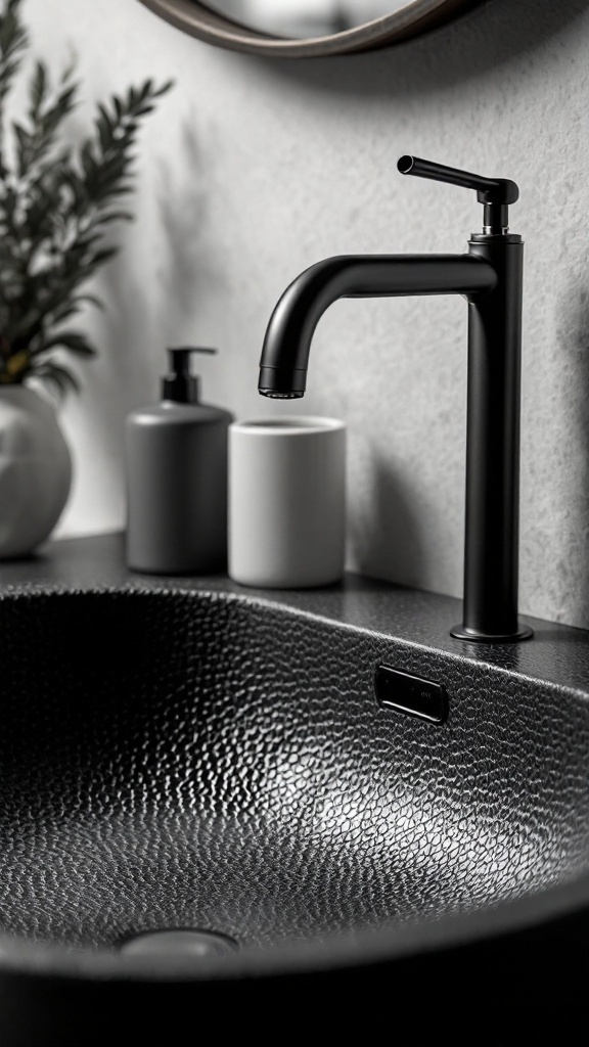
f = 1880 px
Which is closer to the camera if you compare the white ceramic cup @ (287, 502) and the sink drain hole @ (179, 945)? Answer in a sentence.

In the comparison between the white ceramic cup @ (287, 502) and the sink drain hole @ (179, 945), the closer to the camera is the sink drain hole.

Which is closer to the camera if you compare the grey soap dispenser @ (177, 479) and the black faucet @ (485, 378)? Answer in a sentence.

In the comparison between the grey soap dispenser @ (177, 479) and the black faucet @ (485, 378), the closer to the camera is the black faucet.

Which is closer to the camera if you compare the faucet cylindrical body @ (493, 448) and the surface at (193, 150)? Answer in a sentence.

In the comparison between the faucet cylindrical body @ (493, 448) and the surface at (193, 150), the closer to the camera is the faucet cylindrical body @ (493, 448).

